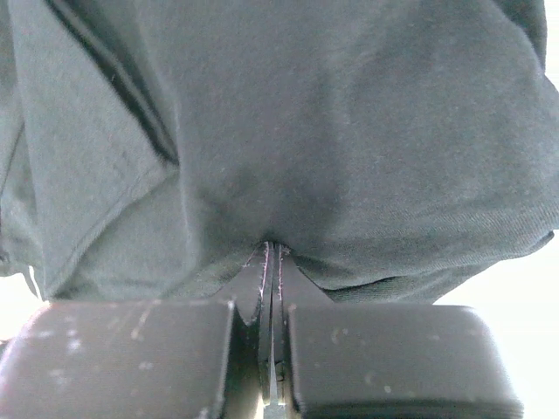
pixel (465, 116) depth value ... 11.2 cm
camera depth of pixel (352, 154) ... 11.9 cm
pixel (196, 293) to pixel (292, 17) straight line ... 11.3 cm
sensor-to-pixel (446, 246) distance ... 12.2 cm
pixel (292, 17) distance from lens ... 11.2 cm
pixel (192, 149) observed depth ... 12.3 cm
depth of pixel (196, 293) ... 14.7 cm
